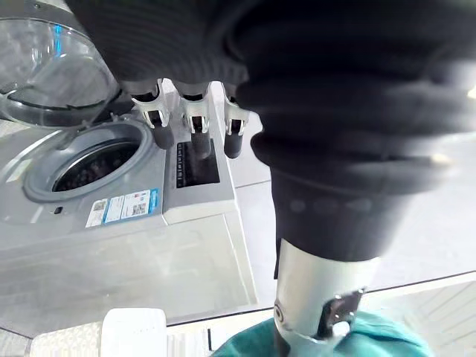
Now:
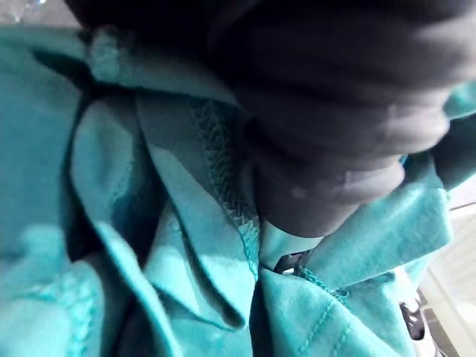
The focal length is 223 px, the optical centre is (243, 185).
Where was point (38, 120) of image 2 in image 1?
out of view
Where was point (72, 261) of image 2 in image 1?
out of view
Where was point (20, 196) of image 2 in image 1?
out of view
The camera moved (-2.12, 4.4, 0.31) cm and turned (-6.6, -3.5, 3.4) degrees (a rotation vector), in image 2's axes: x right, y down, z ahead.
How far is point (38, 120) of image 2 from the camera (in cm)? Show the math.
Same point in image 1: out of view, so can't triangulate
Depth: about 5.7 cm
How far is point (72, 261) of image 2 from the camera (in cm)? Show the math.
Same point in image 1: out of view, so can't triangulate
Depth: about 5.6 cm
